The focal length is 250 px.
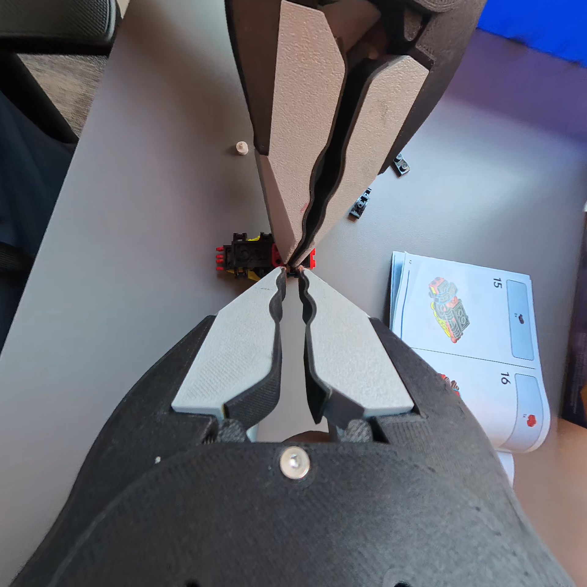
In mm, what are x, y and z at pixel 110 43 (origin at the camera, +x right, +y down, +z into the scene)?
(-175, -240, 236)

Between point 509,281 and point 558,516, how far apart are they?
0.167 m

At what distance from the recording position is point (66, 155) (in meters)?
0.229

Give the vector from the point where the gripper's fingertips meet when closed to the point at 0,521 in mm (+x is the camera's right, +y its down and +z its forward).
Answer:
(-185, 158, 3)

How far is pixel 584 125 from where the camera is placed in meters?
0.189

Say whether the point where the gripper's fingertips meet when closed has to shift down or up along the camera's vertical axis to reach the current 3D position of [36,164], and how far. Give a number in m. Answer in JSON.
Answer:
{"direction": "up", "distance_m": 0.088}

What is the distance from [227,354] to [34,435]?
182 mm

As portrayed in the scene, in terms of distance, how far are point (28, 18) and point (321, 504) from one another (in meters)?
0.416

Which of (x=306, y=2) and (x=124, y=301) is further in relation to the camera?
(x=124, y=301)

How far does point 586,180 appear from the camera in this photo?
186 mm

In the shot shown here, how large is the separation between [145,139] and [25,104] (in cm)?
31.7

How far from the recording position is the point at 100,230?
16.9 cm

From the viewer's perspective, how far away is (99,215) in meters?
0.169

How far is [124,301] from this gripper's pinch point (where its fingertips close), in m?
0.117

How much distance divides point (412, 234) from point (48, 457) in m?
0.287

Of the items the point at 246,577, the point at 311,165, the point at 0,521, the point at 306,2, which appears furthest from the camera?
the point at 0,521

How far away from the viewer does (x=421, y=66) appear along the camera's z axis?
9.3 centimetres

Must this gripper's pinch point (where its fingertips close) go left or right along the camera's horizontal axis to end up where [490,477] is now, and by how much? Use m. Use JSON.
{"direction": "right", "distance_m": 0.042}

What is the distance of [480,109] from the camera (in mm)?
186

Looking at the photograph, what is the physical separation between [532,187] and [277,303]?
0.715 ft

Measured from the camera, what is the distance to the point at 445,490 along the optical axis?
0.152 feet

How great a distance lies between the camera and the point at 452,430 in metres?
0.059

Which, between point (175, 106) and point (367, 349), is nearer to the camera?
point (367, 349)

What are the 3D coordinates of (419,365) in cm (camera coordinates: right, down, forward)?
(3.9, 2.2, 7.6)

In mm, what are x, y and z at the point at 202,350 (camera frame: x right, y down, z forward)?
(-30, 19, 80)

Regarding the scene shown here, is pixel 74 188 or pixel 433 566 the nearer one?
pixel 433 566

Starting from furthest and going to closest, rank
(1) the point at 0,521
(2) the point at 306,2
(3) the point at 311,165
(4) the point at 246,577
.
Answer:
1. (1) the point at 0,521
2. (3) the point at 311,165
3. (2) the point at 306,2
4. (4) the point at 246,577
